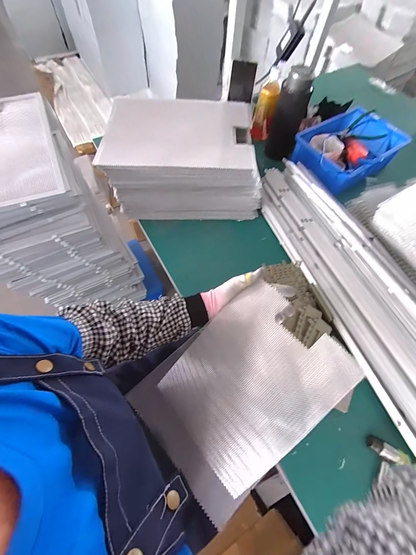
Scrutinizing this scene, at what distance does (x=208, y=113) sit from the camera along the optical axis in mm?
642

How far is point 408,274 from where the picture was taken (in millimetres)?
551

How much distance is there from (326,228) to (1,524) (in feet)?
2.19

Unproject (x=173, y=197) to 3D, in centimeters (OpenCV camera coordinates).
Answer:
(-8.4, -19.8, 59.2)

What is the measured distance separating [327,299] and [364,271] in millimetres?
99

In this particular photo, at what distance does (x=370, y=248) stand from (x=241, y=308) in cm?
31.1

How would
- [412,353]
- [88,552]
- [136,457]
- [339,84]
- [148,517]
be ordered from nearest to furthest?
[88,552], [148,517], [136,457], [412,353], [339,84]

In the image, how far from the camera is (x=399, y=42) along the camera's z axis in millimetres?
1262

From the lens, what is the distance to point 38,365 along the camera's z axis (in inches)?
10.21

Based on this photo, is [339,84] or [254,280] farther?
[339,84]

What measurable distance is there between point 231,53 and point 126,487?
3.141 feet

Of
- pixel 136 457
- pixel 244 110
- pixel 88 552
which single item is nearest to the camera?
pixel 88 552

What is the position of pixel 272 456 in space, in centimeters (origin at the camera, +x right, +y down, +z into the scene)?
(11.0, 30.6, 41.2)

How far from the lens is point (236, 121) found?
65.9 cm

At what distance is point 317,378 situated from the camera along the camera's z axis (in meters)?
0.42

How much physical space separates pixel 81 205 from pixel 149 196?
153 millimetres

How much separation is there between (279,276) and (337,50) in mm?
1500

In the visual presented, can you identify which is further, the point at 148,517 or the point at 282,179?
the point at 282,179

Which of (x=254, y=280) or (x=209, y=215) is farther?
(x=209, y=215)

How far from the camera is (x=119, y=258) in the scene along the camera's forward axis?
74.3 centimetres

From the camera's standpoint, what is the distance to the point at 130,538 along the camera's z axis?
20.3 centimetres

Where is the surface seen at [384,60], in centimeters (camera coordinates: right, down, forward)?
(96.5, -118.2, 131.4)

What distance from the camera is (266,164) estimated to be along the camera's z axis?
0.78 m
